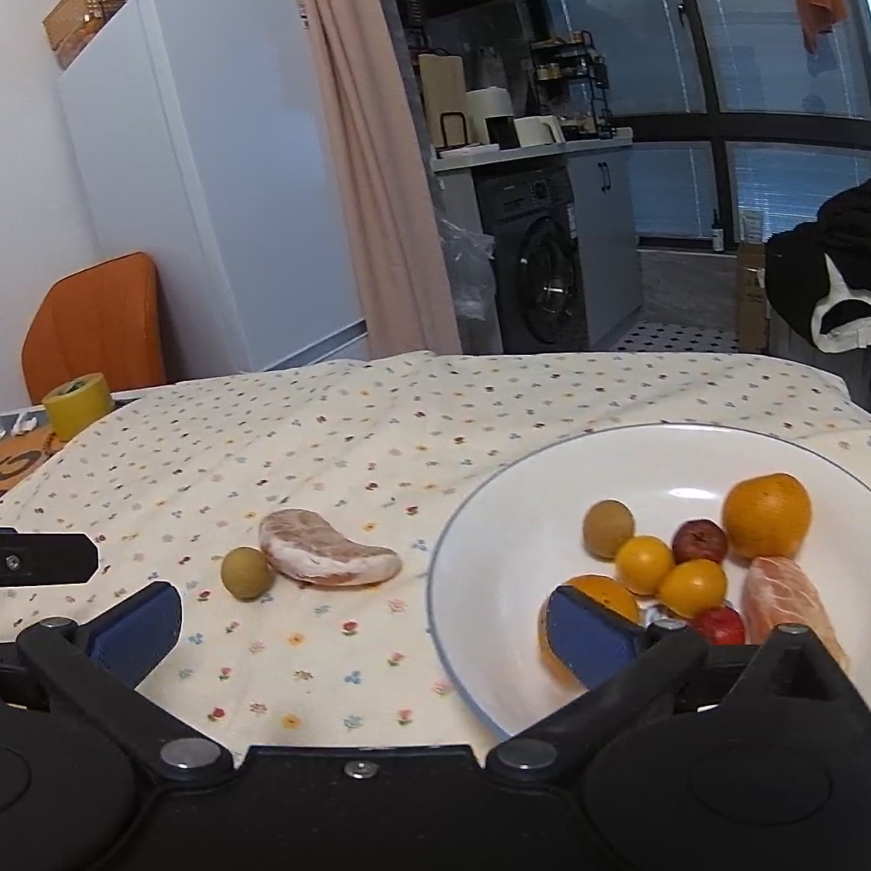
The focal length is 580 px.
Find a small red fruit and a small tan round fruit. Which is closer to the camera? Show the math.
Small red fruit: pixel (700, 538), depth ≈ 21.0 cm
Small tan round fruit: pixel (248, 576), depth ≈ 27.8 cm
Compare the depths: 21.0 < 27.8
Answer: small red fruit
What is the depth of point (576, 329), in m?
1.971
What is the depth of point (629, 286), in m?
2.306
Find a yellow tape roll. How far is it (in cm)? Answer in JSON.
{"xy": [73, 406], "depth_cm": 57.1}
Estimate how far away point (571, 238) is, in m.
1.867
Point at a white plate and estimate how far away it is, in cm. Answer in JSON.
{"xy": [512, 541], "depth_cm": 24.9}
